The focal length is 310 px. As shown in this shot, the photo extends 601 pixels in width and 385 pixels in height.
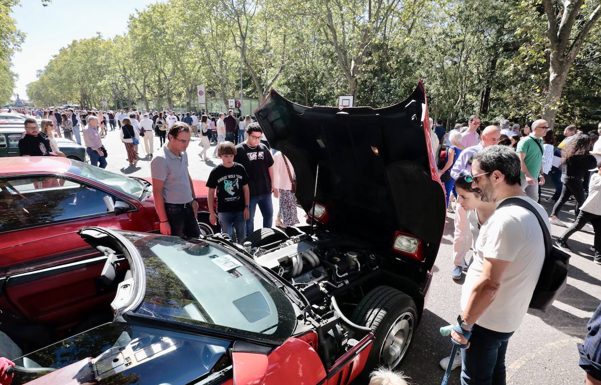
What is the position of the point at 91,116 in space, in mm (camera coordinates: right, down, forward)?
(-5693, -2066, 8610)

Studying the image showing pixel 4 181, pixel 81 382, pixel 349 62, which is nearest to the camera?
pixel 81 382

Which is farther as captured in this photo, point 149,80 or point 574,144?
point 149,80

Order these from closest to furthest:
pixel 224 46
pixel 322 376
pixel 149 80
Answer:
pixel 322 376 → pixel 224 46 → pixel 149 80

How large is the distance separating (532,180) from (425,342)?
3606 millimetres

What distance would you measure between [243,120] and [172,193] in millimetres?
15843

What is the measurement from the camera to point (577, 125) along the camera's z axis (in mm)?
16751

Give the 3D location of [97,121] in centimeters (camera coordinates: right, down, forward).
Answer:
(-570, -198, 887)

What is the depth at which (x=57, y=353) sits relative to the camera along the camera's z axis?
1.74 metres

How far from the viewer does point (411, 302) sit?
260cm

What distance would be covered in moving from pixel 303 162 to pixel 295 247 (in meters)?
1.05

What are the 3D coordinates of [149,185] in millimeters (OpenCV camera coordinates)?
(-2230, -105, 4639)

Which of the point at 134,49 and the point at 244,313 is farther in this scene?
the point at 134,49

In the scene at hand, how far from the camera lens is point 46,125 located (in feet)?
24.5

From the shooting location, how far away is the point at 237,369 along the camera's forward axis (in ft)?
4.43

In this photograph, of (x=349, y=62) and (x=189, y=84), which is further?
(x=189, y=84)

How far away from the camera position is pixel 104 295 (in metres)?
2.60

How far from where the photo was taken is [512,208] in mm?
1645

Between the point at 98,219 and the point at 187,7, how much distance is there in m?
22.5

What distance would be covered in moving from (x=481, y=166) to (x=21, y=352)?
3130 mm

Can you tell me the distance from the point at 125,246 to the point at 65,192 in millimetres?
1952

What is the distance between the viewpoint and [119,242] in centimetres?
214

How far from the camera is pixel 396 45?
13734mm
